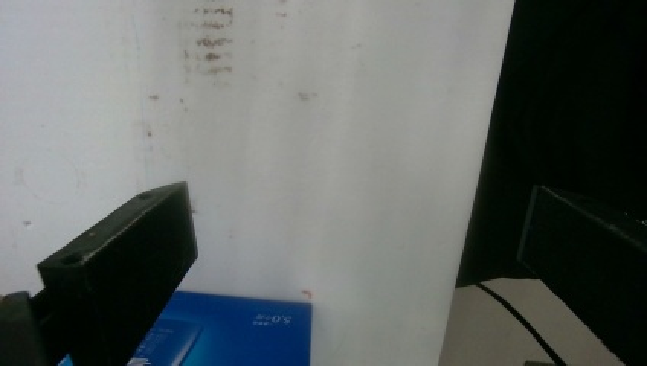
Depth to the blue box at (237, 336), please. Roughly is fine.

27cm

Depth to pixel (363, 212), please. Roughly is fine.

30cm

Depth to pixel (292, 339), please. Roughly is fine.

28cm

